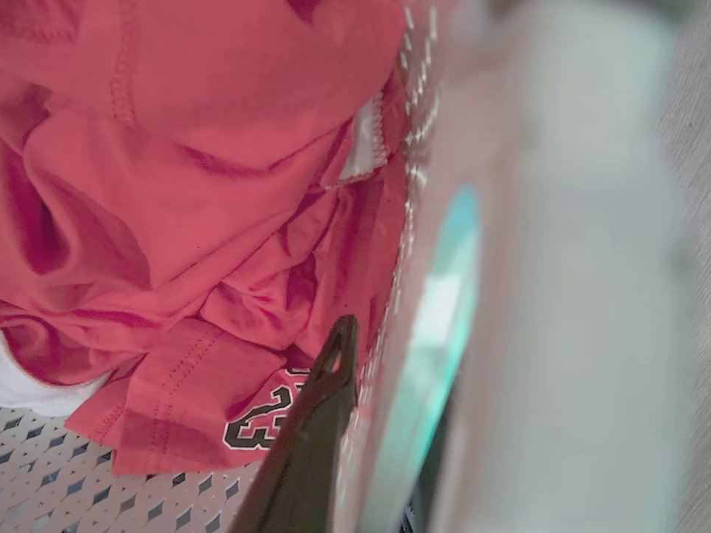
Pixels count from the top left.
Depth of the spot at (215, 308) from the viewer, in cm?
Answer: 17.5 centimeters
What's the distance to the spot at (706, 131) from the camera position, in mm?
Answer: 333 millimeters
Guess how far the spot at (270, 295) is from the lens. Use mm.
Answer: 175 millimeters
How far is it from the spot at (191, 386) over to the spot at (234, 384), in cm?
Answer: 2.0 centimeters
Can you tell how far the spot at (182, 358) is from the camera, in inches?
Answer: 7.0 inches
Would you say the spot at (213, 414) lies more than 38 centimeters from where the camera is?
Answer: no
